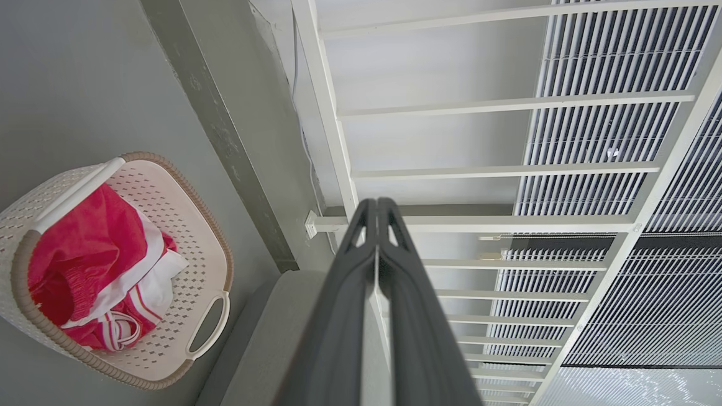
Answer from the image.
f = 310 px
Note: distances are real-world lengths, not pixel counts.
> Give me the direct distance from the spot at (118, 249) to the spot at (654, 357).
About 205.4 centimeters apart.
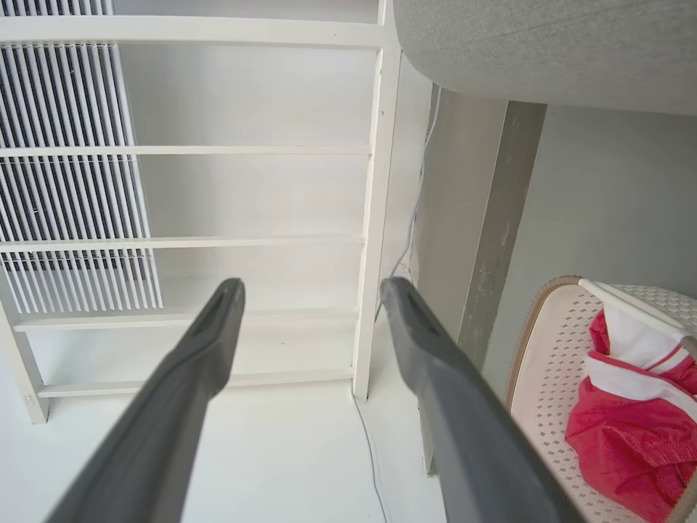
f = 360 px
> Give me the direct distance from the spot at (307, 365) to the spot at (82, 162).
About 73.1 centimeters apart.
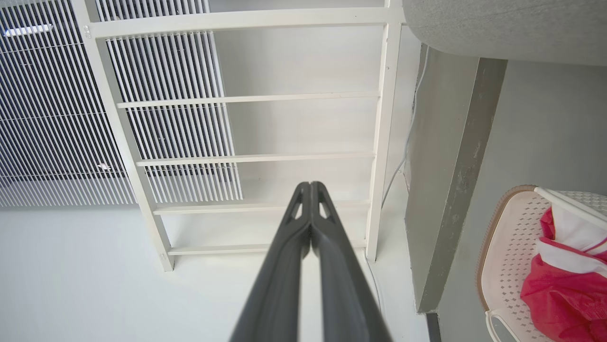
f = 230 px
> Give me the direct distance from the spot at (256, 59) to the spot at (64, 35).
About 64.4 centimeters apart.
